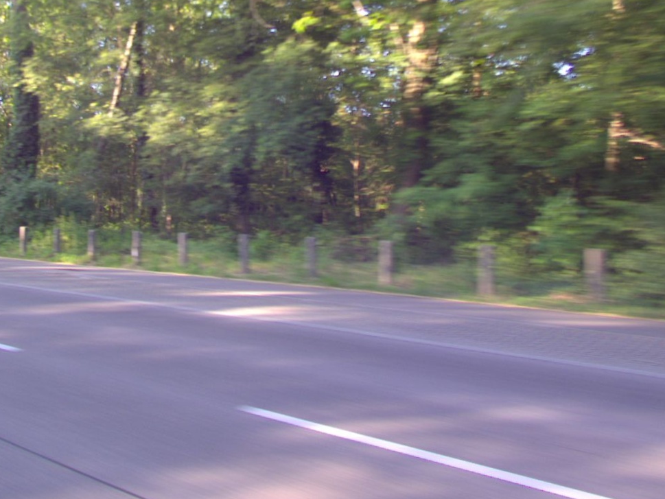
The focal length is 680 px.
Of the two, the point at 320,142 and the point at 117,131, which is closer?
the point at 320,142

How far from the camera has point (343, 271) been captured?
47.7 feet

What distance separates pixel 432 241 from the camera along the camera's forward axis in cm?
1772

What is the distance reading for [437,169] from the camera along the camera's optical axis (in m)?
17.8

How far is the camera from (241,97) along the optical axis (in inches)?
769

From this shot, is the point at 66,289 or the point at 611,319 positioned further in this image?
the point at 66,289

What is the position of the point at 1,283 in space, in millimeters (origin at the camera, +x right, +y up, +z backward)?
(-6241, -656, -12235)

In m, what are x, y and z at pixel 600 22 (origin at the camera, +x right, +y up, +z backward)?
(3.33, 2.79, -9.09)

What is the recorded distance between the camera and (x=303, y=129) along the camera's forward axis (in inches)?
640

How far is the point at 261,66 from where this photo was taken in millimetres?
19690

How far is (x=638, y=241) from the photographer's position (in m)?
13.4

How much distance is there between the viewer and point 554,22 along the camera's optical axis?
32.1ft

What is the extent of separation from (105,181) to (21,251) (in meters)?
7.54

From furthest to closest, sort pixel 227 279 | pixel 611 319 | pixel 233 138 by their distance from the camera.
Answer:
1. pixel 233 138
2. pixel 227 279
3. pixel 611 319

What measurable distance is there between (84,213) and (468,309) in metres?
15.2

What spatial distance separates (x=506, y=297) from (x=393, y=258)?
284 cm

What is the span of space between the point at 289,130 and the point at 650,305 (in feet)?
28.9

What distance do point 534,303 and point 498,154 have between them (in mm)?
5826

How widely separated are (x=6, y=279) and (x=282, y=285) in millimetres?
5574

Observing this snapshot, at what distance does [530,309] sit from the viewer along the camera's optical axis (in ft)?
35.9

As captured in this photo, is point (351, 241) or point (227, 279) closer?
point (227, 279)

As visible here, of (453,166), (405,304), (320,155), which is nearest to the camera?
(405,304)

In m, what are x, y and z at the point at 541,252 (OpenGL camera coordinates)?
(3.51, -0.02, -12.60)
